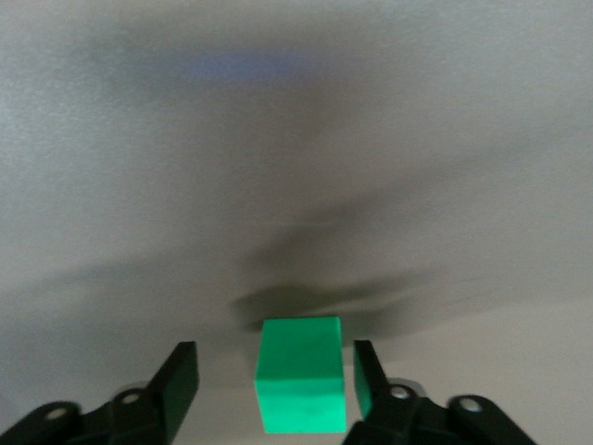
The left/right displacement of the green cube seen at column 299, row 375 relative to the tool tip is 1.1 centimetres right.
